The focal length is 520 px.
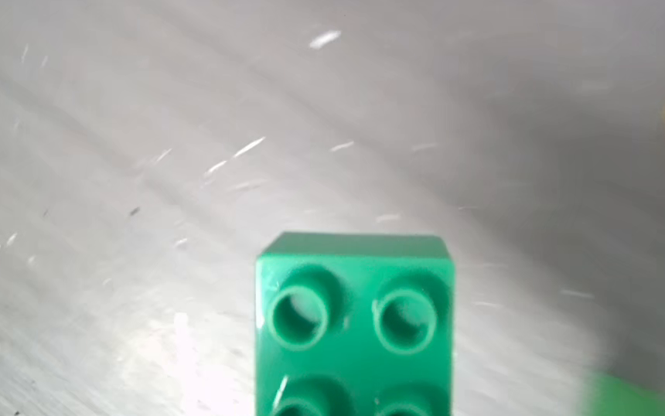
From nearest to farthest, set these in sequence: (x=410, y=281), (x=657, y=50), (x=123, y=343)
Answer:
(x=410, y=281) → (x=657, y=50) → (x=123, y=343)

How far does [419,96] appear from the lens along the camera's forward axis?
0.225 metres

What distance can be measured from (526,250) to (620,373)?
0.190 feet

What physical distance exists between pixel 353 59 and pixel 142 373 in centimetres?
15.8

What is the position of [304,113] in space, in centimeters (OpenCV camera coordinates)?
(-1.2, -4.0, 23.2)

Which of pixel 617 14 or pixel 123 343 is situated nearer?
pixel 617 14

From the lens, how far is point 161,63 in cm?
24.1

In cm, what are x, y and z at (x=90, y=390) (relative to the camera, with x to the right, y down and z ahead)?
(-10.5, 7.3, 24.3)

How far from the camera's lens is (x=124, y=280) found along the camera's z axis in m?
0.242

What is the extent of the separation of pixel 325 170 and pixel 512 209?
0.082 metres

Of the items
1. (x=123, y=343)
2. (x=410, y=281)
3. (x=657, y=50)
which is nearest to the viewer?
(x=410, y=281)

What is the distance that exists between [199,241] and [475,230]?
12.1 cm

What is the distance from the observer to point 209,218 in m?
0.237

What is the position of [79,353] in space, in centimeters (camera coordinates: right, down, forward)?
(-11.1, 5.8, 24.4)

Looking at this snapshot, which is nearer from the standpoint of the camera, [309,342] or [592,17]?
[309,342]

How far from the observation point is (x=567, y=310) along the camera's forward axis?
21.5 centimetres

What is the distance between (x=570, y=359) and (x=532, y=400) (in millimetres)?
22

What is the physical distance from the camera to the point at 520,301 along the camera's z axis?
0.713ft

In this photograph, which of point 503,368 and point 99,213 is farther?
point 99,213

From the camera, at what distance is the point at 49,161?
0.248m

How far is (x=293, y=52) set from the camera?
0.233 metres

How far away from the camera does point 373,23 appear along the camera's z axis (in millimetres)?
228

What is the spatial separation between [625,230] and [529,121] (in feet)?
0.188
